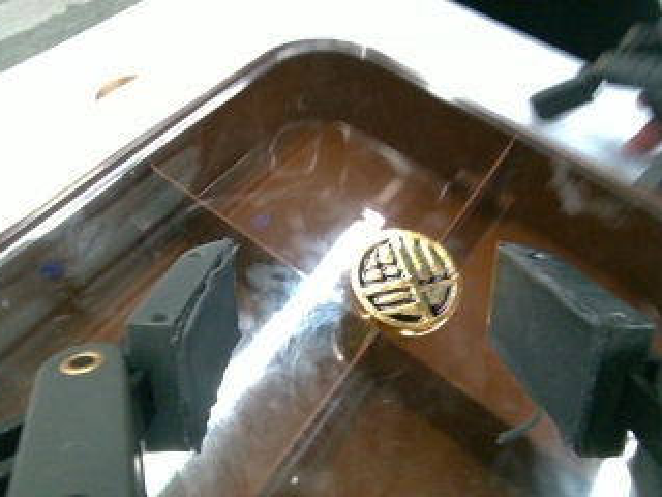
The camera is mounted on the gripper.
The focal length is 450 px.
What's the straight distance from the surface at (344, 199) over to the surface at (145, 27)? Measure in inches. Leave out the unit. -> 9.2
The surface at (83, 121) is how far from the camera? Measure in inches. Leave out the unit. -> 11.4
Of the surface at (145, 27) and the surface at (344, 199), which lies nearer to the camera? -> surface at (344, 199)
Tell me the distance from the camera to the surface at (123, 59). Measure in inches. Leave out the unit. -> 13.0
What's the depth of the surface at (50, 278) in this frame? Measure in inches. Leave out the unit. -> 7.2
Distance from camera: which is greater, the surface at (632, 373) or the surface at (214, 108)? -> surface at (214, 108)
